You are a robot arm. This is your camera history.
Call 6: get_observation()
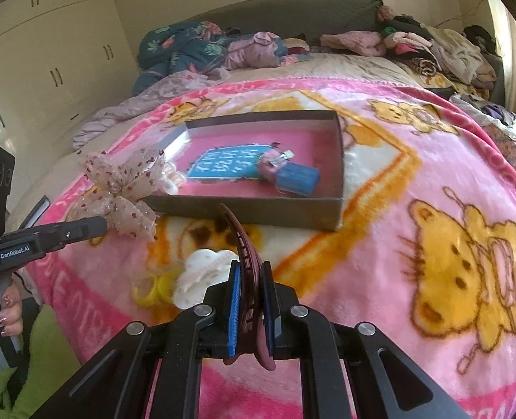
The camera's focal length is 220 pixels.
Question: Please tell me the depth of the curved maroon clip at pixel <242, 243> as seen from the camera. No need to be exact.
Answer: 121 mm

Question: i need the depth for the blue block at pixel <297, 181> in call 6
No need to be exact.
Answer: 227 mm

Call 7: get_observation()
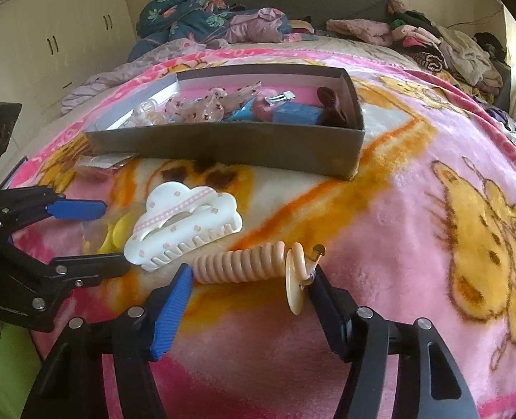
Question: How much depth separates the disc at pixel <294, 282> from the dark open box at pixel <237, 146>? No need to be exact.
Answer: 66 mm

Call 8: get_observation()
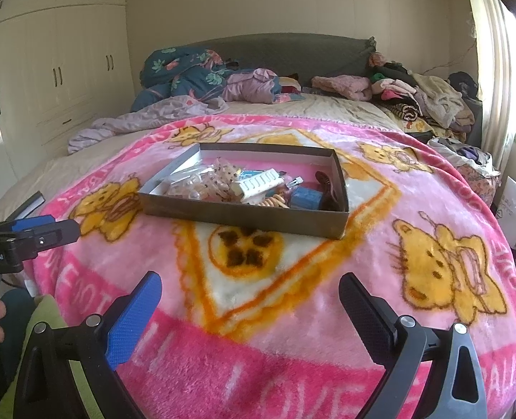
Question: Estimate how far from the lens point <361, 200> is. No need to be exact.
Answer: 329 mm

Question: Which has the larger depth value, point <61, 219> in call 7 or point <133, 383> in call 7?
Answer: point <61, 219> in call 7

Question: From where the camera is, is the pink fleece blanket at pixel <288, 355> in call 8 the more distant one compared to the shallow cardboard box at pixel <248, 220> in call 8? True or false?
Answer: false

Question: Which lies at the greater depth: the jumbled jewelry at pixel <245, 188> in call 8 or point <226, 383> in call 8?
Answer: the jumbled jewelry at pixel <245, 188> in call 8

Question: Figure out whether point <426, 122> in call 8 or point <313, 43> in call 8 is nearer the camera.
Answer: point <426, 122> in call 8

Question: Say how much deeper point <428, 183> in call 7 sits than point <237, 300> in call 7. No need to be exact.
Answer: 27 mm

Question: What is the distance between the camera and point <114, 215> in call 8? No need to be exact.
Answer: 318 mm

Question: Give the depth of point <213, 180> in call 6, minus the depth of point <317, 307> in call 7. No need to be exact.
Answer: 208 mm

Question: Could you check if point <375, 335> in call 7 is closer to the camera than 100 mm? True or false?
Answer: true

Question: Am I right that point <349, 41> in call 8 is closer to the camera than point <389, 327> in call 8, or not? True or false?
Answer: false

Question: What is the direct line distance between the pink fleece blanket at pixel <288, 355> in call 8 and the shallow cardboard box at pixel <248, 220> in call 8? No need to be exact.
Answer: 168 mm

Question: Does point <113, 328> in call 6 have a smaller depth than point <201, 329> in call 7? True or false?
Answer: false

